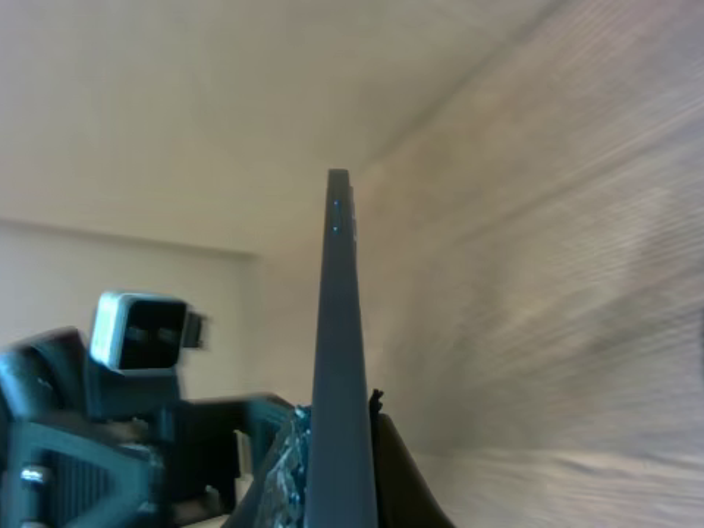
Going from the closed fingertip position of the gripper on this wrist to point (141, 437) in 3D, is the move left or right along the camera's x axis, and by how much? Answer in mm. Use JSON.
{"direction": "left", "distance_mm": 116}

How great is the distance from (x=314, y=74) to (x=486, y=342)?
323 millimetres

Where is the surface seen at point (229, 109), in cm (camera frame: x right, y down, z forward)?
(-13.9, -17.5, 53.9)

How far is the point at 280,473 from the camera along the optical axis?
6.9 centimetres

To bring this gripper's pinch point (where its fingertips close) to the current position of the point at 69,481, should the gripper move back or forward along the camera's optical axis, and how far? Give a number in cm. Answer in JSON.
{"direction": "forward", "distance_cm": 10.0}

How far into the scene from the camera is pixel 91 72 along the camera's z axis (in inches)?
18.42

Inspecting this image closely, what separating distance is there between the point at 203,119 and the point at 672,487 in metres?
0.55

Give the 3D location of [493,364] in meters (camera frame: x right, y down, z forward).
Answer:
(0.133, 0.094, 0.446)

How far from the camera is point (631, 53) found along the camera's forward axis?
35.9cm

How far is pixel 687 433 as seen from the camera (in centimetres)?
30.5

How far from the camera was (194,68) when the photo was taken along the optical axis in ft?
1.55

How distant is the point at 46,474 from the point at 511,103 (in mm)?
453

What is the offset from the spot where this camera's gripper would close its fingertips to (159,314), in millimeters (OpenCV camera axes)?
(-110, -6, 176)

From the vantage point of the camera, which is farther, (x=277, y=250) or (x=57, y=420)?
(x=277, y=250)

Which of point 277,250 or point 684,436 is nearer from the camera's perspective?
point 684,436

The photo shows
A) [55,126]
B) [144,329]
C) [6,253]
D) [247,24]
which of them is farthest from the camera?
[6,253]

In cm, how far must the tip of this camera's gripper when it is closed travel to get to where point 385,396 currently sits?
51.0

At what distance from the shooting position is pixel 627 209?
1.154ft

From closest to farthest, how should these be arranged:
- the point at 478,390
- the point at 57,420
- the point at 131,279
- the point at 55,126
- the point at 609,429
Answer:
1. the point at 57,420
2. the point at 609,429
3. the point at 478,390
4. the point at 55,126
5. the point at 131,279

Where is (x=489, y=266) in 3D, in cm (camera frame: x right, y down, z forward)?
(13.3, 0.2, 46.2)

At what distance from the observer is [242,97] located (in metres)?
0.52

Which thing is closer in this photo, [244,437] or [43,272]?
[244,437]

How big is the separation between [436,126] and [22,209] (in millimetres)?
629

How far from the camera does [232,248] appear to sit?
3.097 ft

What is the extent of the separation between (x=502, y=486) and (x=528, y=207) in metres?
0.25

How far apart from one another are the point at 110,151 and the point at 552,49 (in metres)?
0.52

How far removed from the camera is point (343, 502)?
0.206ft
